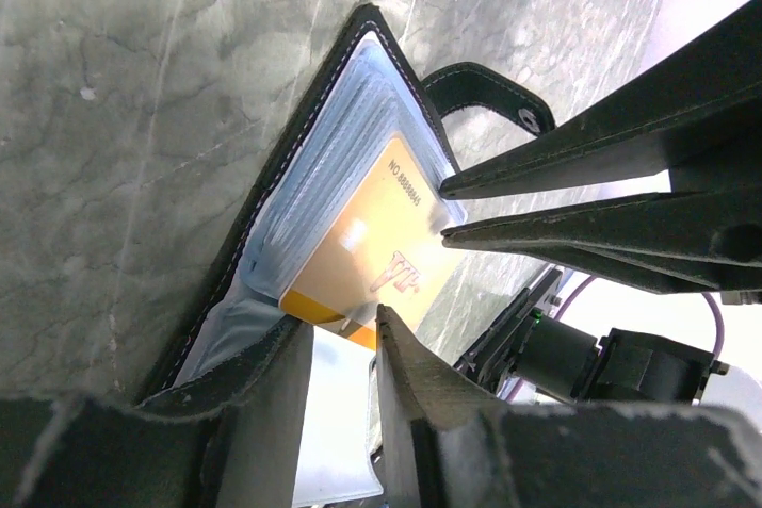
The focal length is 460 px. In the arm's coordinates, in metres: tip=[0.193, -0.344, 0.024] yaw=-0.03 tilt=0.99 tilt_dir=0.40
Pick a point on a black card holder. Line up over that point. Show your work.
Black card holder: at (464, 85)
Going straight down, the gripper lands at: (342, 312)
Error right in the picture ~ 0.063 m
Error up in the picture ~ 0.062 m
Picture right, in the arm's axes = (cos(yaw), sin(yaw)) = (cos(-0.03), sin(-0.03)) = (1.000, -0.030)
Picture up, in the arm's axes = (-sin(yaw), cos(yaw)) = (0.030, 1.000)
Move = error right * picture right + error up * picture up = 0.063 * (1.000, -0.030) + 0.062 * (0.030, 1.000) = (0.065, 0.060) m
Goal = tip + move = (0.193, -0.344) + (0.065, 0.060) = (0.258, -0.284) m
Length of the move = sqrt(0.065**2 + 0.060**2) = 0.088 m
Already lined up (within 0.02 m)? 0.088 >= 0.02, so no
